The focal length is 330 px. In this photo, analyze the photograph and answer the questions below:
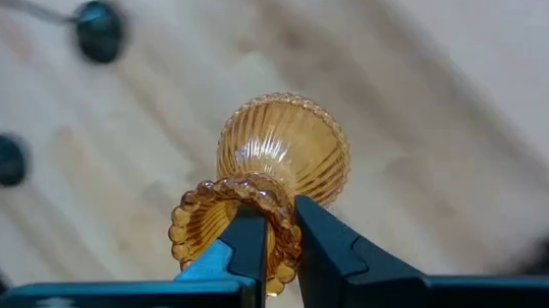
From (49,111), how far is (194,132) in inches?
7.39

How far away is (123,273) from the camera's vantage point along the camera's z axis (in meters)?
0.387

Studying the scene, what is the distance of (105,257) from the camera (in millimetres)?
389

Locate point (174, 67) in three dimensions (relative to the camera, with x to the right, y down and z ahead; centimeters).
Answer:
(-10.7, -9.2, 34.7)

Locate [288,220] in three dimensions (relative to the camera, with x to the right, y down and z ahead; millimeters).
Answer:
(4, 18, 90)

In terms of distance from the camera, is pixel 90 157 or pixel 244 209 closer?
pixel 244 209

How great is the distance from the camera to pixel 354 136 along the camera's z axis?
0.326m

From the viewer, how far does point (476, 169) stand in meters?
0.312

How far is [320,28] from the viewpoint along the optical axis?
319 mm

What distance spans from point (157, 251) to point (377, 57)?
31.5 cm

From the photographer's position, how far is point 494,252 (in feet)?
1.040

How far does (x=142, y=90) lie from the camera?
356 mm

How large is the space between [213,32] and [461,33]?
0.231 m

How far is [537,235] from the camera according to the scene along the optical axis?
310mm

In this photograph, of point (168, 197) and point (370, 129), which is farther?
point (168, 197)

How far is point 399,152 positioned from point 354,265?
27.8cm

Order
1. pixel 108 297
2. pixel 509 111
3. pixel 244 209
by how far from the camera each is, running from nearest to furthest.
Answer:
1. pixel 108 297
2. pixel 244 209
3. pixel 509 111

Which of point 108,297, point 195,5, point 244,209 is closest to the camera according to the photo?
point 108,297

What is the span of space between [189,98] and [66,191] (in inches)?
7.87

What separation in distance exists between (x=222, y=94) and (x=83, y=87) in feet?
0.556

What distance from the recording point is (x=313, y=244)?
7.7 centimetres

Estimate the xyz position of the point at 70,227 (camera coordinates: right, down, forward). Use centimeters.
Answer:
(-25.3, 9.1, 39.2)
